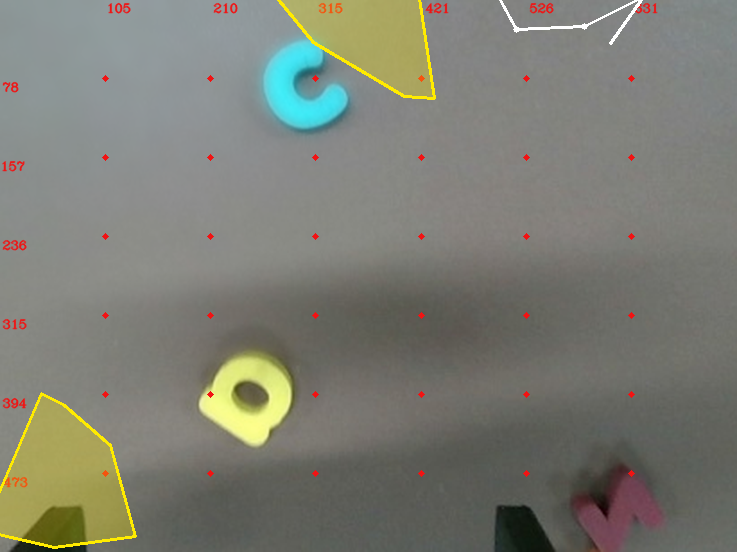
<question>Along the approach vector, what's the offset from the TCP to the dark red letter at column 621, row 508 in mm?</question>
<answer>The dark red letter at column 621, row 508 is 64 millimetres ahead.</answer>
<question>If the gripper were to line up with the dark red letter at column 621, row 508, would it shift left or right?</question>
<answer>Going by the photo, right.</answer>
